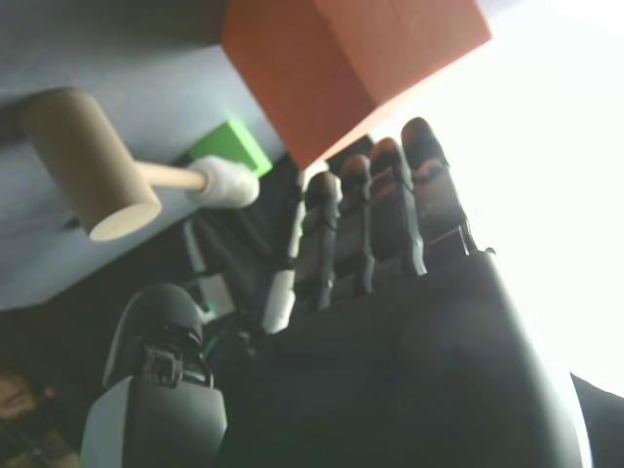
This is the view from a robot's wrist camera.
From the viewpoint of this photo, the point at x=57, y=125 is 0.154 meters away.
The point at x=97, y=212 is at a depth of 0.156 meters.
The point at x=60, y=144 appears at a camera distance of 0.153 meters.
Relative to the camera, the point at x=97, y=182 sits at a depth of 0.156 meters.
